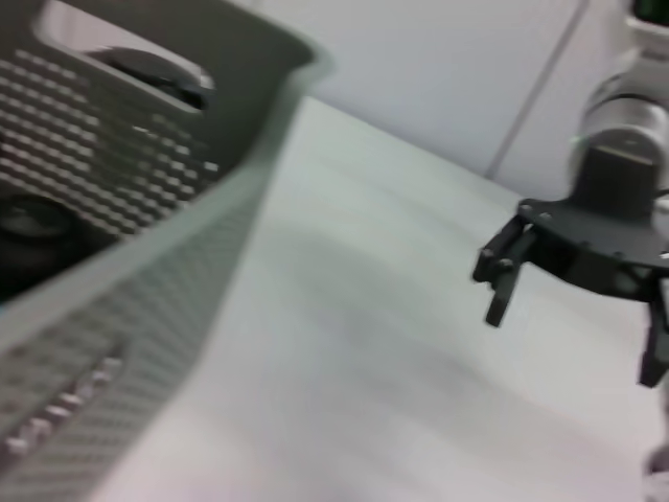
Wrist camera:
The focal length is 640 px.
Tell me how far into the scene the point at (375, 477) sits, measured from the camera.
~353 mm
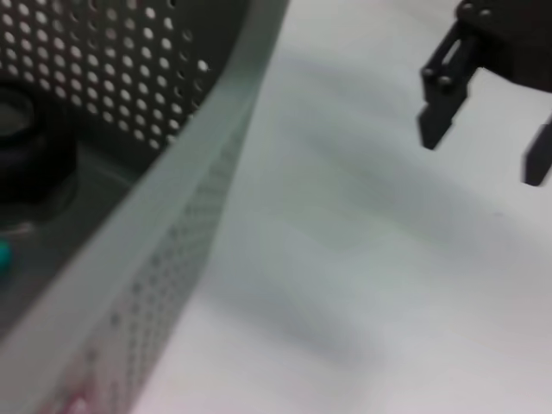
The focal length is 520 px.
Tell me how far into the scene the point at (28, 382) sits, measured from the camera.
~79 mm
